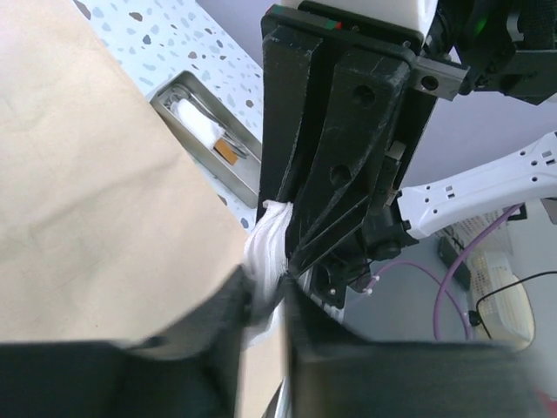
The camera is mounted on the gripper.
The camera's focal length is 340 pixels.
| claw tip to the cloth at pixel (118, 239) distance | 25 cm |
